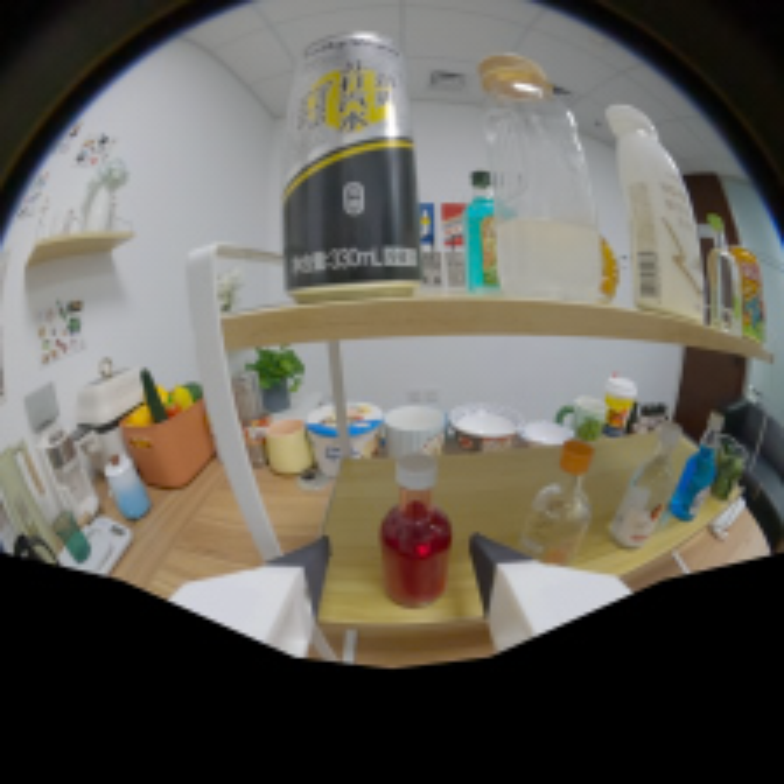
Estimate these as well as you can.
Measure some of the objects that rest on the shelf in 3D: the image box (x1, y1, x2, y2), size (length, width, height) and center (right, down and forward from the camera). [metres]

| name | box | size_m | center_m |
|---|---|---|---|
| red liquid bottle | [378, 455, 452, 609] | [0.033, 0.019, 0.100] | [0.012, 0.081, 0.139] |

